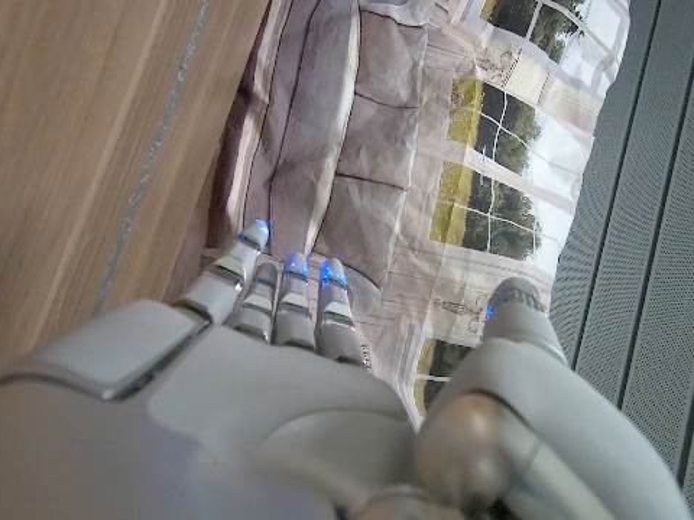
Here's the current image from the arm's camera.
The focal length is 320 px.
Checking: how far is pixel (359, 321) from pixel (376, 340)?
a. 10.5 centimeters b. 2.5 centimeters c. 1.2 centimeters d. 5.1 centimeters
d. 5.1 centimeters
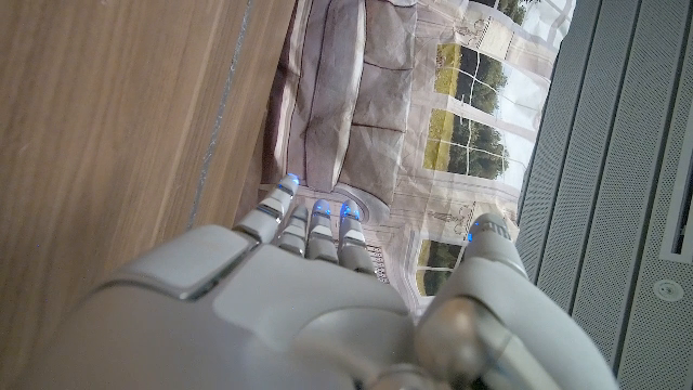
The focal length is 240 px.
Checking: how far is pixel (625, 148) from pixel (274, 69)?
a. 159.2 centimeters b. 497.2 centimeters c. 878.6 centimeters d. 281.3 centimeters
a. 159.2 centimeters
